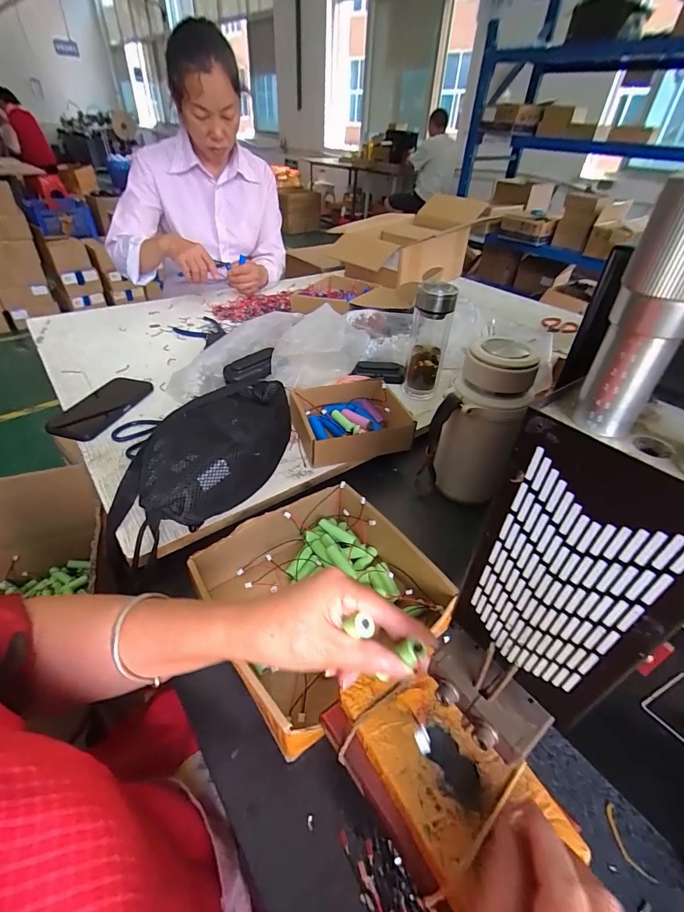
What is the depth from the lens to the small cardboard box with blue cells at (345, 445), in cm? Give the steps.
Edge pixels: (291, 422), (415, 422)
True size across the view ≈ 19.3 cm
Size in pixels = 415 - 291 = 124 px
Focal length ≈ 400 px
Depth = focal length * true size / size in pixels = 400 * 19.3 / 124 = 62.3 cm
